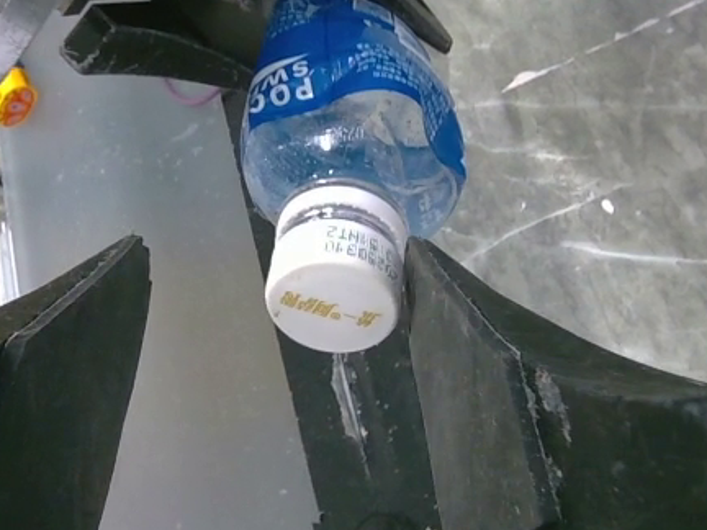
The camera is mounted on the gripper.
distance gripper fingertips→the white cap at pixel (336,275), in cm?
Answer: roughly 2.1 centimeters
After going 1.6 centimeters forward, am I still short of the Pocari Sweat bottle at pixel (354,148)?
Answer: yes
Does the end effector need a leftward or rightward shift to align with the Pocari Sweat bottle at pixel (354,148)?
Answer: right
